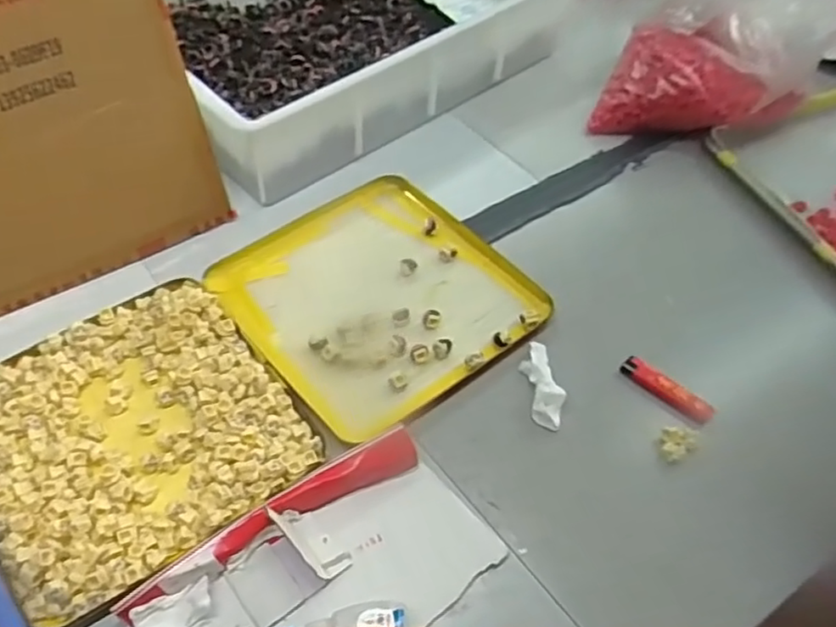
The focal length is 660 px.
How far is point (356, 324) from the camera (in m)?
0.60
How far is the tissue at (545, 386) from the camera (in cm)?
54.9
